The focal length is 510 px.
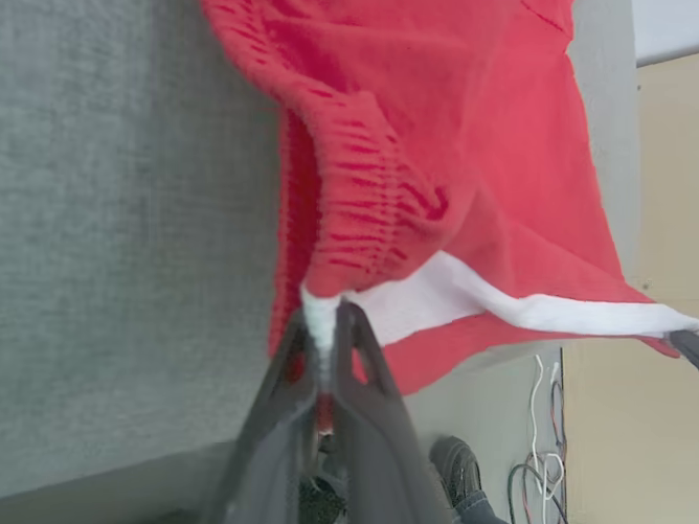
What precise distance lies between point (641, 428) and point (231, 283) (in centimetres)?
137.4

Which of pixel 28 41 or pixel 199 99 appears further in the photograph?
pixel 199 99

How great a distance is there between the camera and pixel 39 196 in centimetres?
10.1

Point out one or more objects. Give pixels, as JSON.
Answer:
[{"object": "garment", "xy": [444, 65]}]

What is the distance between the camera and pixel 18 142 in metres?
0.10

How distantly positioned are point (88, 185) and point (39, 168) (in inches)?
0.42

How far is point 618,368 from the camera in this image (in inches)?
49.30

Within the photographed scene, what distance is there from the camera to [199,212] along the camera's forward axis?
5.27 inches

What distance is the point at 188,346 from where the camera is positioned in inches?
5.22

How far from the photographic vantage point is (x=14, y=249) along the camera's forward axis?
0.318 ft

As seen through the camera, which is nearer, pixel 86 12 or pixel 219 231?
pixel 86 12

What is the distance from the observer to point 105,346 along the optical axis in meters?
0.11

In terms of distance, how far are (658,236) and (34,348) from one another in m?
1.37

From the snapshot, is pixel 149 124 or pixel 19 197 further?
pixel 149 124

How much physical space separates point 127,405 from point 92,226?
4.4cm

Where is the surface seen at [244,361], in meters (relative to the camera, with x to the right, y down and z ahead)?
(-0.032, 0.030, 0.148)

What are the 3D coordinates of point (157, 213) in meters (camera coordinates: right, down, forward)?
(-0.048, -0.012, 0.124)

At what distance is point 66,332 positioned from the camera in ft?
0.35
